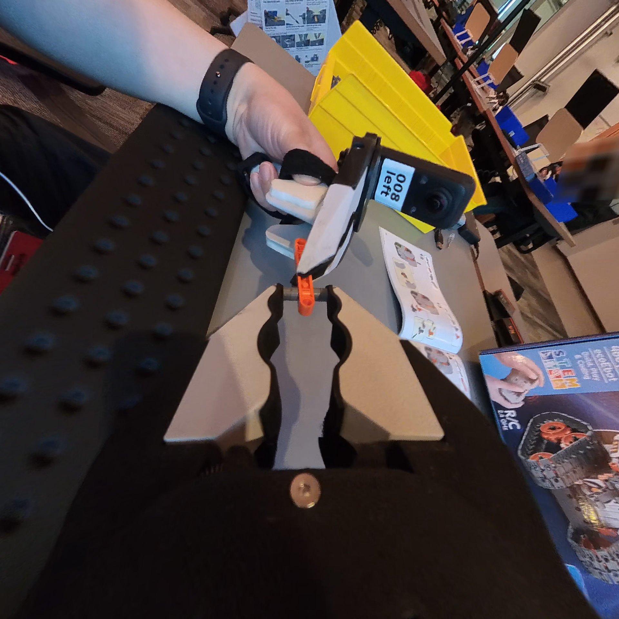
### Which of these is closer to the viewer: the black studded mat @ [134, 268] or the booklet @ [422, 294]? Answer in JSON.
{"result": "black studded mat"}

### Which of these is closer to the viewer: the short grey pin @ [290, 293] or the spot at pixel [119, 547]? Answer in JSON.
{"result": "spot at pixel [119, 547]"}

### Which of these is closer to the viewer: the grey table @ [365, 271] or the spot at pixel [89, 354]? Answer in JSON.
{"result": "spot at pixel [89, 354]"}

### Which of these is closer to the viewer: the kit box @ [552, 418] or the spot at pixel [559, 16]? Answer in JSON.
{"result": "kit box @ [552, 418]"}

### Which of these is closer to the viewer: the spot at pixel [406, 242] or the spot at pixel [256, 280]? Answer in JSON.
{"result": "spot at pixel [256, 280]"}

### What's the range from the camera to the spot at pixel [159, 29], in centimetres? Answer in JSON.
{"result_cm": 21}

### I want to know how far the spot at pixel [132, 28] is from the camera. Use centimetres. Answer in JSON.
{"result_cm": 21}

